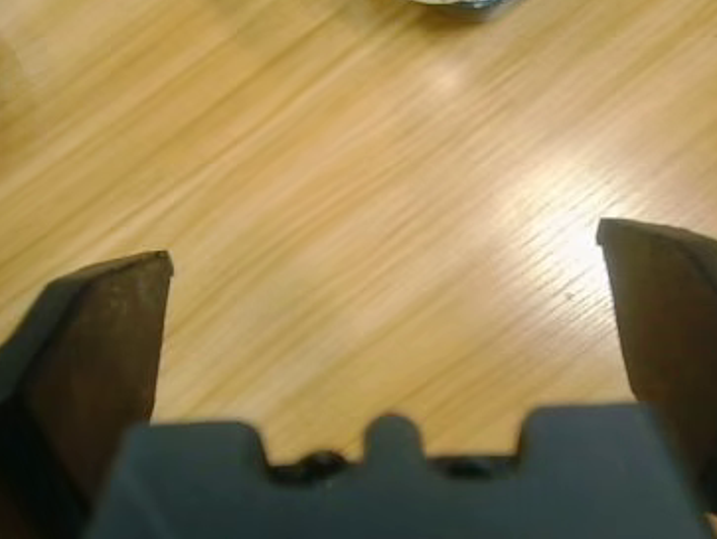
The camera sees the spot at <492, 255> at a depth of 9.2 in.
The distance of the spot at <431, 261> from the spot at <526, 164> is about 2.2 in.
The camera's distance to the spot at <362, 397> comes out to 9.0 in.
The distance from the camera to the spot at <581, 216> is 9.3 in.
The distance between the lens and the spot at <526, 164> is 9.3 in.
